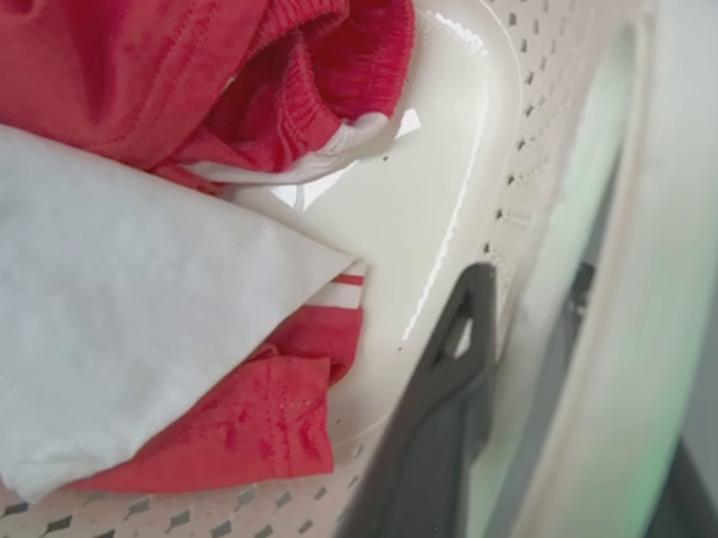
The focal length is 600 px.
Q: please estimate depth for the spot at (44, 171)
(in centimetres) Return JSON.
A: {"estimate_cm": 20.7}
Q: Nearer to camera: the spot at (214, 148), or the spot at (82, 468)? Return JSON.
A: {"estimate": "spot at (82, 468)"}
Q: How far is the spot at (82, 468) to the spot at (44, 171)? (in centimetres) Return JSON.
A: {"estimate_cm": 8.8}
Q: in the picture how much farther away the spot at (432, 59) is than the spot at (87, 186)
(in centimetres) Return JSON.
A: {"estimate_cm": 4.3}
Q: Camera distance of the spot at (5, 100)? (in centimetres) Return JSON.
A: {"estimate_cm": 21.3}
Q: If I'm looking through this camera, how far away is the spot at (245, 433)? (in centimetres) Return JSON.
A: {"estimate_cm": 22.2}
